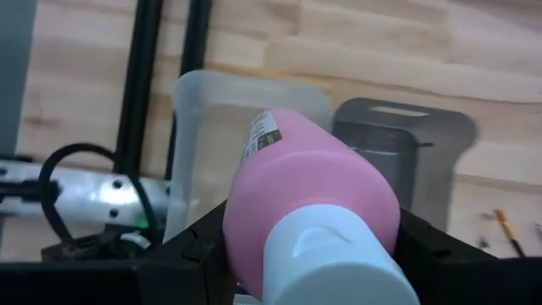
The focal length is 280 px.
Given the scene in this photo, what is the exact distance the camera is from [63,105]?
30.7cm

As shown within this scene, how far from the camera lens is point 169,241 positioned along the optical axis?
6.7 centimetres

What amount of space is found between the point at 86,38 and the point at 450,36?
1.409ft

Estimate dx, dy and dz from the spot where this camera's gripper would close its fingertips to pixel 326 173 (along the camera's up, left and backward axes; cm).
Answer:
(1.4, -0.3, 4.0)

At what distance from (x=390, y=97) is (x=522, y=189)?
0.668 feet

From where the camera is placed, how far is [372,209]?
2.79 inches

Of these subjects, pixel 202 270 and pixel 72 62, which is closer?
pixel 202 270

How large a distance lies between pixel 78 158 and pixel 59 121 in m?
0.047

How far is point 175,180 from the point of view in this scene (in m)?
0.278

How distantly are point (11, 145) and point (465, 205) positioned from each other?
1.748 ft

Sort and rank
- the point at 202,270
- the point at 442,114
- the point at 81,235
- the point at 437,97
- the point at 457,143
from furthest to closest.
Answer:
the point at 437,97 > the point at 81,235 > the point at 457,143 > the point at 442,114 > the point at 202,270

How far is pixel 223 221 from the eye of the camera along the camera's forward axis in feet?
0.250

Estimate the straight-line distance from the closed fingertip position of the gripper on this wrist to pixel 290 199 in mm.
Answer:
42

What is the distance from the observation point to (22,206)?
0.276 m

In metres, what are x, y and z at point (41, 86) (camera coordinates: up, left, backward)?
(0.077, 0.263, -0.307)

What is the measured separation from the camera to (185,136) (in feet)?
0.956

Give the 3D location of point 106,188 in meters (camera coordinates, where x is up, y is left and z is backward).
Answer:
(-0.034, 0.172, -0.280)

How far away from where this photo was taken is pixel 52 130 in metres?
0.306

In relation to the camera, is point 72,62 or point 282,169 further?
point 72,62

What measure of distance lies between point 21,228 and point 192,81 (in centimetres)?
26.0

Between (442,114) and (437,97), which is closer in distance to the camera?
(442,114)

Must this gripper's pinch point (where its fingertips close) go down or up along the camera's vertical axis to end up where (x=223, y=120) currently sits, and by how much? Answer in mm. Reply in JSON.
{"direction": "up", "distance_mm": 58}

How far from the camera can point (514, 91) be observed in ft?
1.101

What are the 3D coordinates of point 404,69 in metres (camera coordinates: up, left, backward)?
(0.103, -0.157, -0.328)

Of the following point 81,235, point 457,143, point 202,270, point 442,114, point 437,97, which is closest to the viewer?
point 202,270

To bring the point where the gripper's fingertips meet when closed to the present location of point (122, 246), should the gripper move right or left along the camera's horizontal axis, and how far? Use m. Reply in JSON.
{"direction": "left", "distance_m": 0.115}

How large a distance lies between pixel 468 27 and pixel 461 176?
7.18 inches
